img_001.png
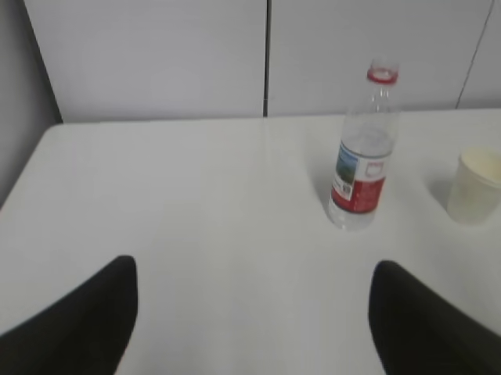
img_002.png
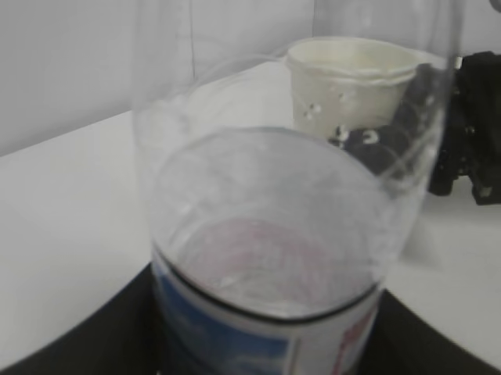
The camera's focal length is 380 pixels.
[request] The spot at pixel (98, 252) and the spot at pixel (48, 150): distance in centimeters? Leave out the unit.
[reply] 15.6
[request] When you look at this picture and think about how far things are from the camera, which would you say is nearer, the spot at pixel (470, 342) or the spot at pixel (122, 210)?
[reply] spot at pixel (470, 342)
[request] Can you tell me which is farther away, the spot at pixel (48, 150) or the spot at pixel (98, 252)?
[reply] spot at pixel (48, 150)
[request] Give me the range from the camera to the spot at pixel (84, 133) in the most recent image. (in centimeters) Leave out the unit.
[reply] 38.6
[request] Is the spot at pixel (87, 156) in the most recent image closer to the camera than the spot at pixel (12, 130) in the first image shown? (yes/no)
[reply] Yes
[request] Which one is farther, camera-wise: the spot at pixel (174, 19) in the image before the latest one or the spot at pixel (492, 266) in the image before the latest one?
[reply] spot at pixel (174, 19) in the image before the latest one
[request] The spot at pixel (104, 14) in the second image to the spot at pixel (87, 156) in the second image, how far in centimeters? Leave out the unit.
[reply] 15.2
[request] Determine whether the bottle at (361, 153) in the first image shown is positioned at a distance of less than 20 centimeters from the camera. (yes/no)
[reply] No
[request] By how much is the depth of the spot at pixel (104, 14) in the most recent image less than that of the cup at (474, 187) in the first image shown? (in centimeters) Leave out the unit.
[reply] 9.5
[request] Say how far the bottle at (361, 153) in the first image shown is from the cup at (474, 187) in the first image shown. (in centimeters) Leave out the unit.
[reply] 16.4
